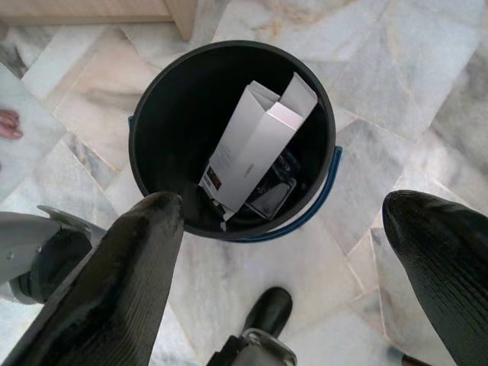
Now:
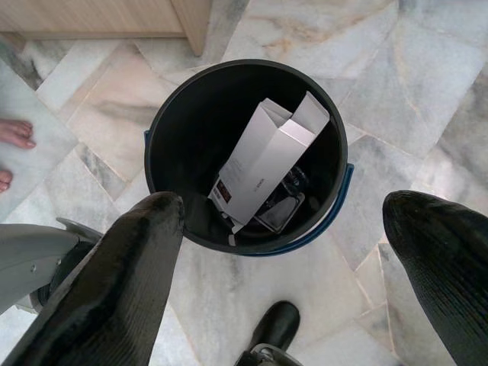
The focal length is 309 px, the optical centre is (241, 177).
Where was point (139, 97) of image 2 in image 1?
[127, 84]
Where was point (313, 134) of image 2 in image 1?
[302, 117]
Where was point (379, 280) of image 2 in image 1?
[371, 264]
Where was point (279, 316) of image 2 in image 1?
[272, 302]
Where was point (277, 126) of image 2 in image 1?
[264, 109]
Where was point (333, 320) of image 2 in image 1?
[326, 305]
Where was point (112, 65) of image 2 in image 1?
[98, 52]
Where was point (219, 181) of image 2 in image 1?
[209, 167]
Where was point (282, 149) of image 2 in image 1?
[271, 134]
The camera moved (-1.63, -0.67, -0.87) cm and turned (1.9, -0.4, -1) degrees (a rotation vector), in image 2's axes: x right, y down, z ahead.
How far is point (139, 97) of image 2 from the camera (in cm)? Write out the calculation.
In image 1: (127, 84)
Lens distortion: small
With the camera's turn undone = (127, 84) rotated by (-1.9, 0.4, 1) degrees = (132, 93)
Shift in x = 132 - 139 = -7 px, too small to triangulate
Depth ≈ 82.3 cm
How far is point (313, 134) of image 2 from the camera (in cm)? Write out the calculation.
In image 1: (302, 117)
Lens distortion: small
With the camera's turn undone = (302, 117) rotated by (-1.9, 0.4, 1) degrees = (305, 129)
Shift in x = 305 - 313 = -8 px, too small to triangulate
Depth ≈ 46.6 cm
